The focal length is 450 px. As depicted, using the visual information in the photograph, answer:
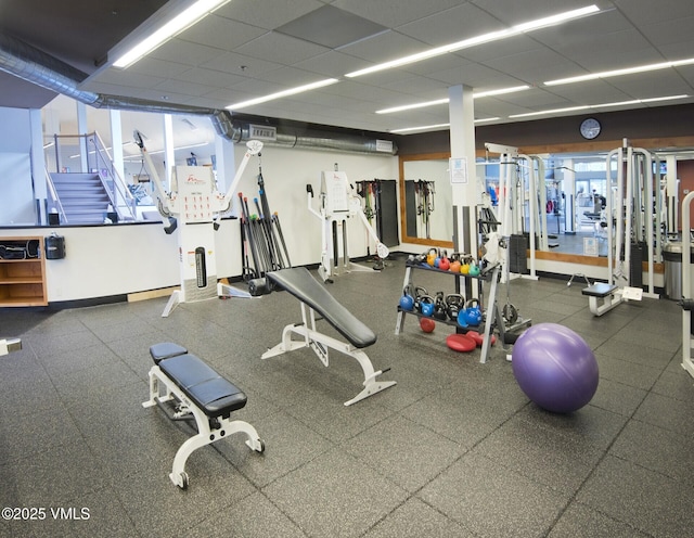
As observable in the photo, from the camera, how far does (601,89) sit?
522cm

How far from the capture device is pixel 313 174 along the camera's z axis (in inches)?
326

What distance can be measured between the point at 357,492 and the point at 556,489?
3.04ft

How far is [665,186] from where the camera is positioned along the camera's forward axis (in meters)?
7.64

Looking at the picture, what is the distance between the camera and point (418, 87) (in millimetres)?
5039

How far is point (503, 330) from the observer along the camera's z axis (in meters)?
3.95

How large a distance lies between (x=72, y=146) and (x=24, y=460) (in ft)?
48.3

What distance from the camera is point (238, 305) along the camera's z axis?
5.89m

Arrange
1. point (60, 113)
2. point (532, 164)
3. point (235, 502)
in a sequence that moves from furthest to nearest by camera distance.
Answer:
point (60, 113), point (532, 164), point (235, 502)

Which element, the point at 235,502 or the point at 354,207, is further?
the point at 354,207

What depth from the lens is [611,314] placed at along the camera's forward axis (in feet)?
16.9

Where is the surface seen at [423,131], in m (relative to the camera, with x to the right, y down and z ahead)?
(1.49, -2.68, 8.88)

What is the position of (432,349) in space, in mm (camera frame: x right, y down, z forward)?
(759, 721, 4055)

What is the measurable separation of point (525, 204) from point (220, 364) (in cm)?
628

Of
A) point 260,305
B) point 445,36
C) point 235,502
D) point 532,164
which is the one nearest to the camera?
point 235,502

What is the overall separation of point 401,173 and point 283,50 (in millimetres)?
6150

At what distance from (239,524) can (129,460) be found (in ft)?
2.83

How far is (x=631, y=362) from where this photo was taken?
3.65 m

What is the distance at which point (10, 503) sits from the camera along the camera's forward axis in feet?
6.86

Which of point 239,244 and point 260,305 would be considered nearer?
point 260,305

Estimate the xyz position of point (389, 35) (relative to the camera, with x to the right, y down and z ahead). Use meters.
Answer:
(0.32, -1.75, 3.41)

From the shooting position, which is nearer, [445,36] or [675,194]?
[445,36]

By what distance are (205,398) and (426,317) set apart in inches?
97.4
